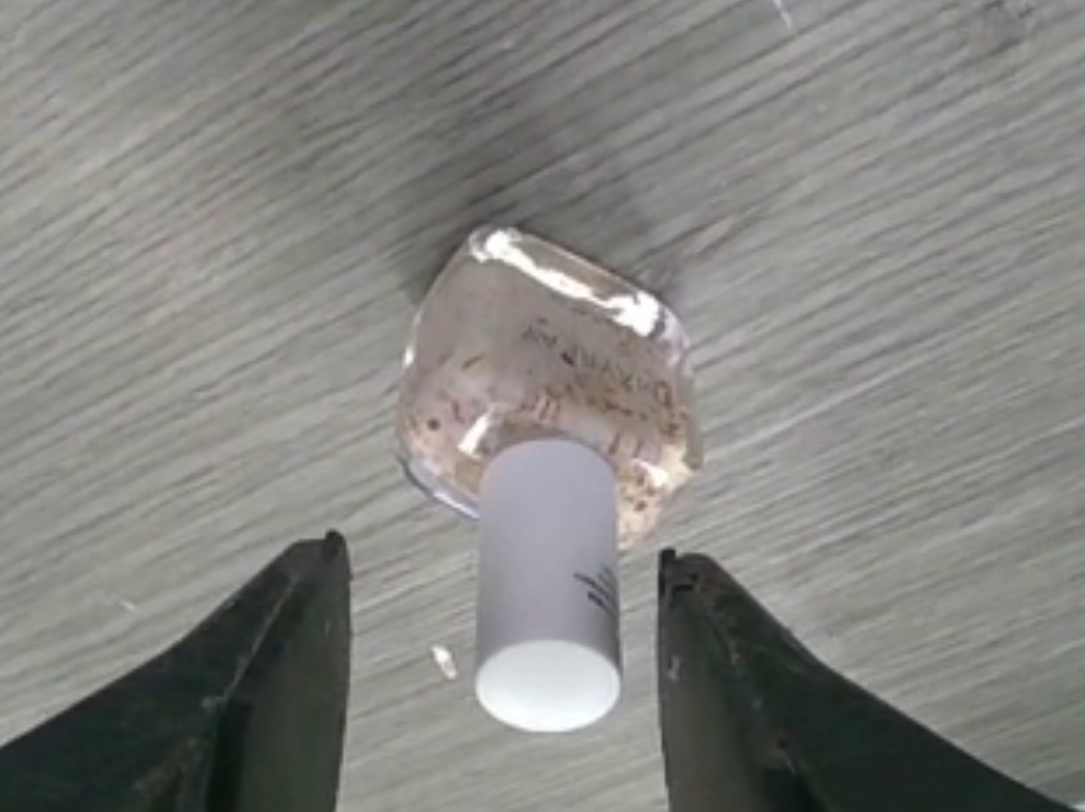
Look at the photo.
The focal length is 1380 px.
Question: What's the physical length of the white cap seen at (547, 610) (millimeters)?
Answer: ~33 millimeters

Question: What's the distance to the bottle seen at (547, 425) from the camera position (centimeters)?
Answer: ~15.9 centimeters

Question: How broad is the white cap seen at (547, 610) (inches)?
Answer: ~0.5 inches

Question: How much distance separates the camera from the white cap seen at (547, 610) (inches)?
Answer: ~5.5 inches

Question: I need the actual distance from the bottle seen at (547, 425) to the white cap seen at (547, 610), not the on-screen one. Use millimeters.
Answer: ~28 millimeters

